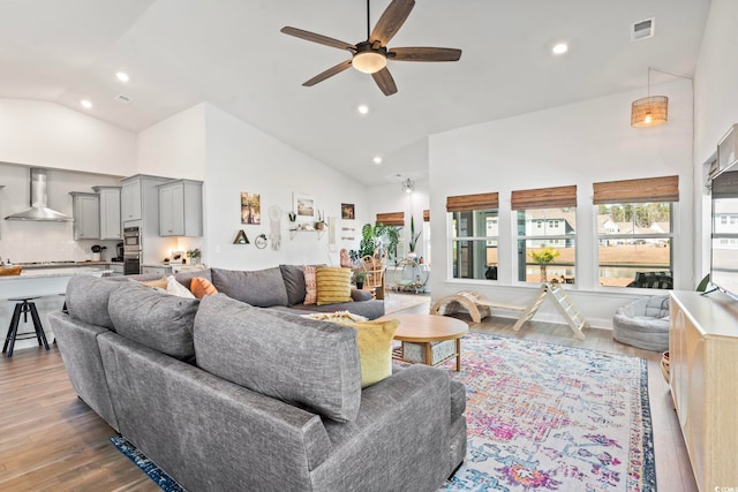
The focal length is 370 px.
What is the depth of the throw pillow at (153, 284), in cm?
326.2
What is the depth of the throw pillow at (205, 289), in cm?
347.1
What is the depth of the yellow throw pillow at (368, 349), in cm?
152.9
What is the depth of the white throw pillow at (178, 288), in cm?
313.8
